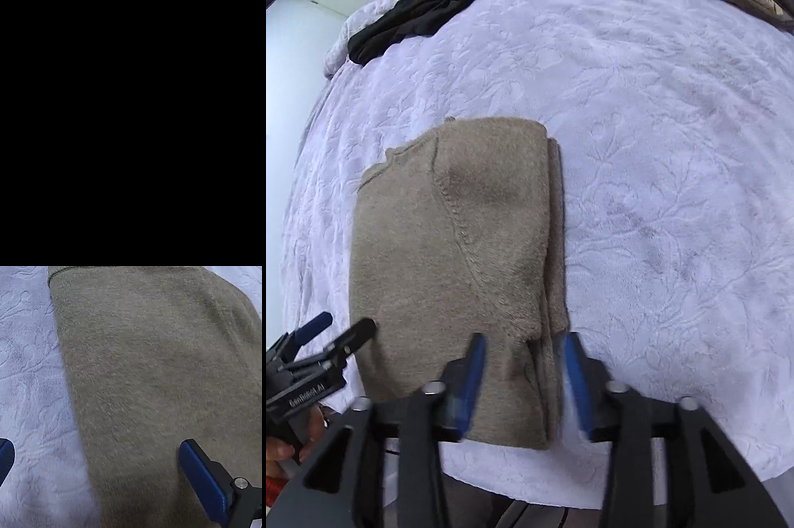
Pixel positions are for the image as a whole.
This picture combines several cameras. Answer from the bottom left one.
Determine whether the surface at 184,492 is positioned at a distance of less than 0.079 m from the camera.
no
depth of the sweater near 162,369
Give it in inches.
About 5.8 in.
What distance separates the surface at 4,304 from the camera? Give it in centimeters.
The depth is 15.9 cm.
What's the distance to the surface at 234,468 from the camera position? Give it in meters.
I'd say 0.146 m.
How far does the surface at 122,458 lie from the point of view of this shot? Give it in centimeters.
I'd estimate 12.4 cm.
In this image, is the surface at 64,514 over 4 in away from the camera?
yes
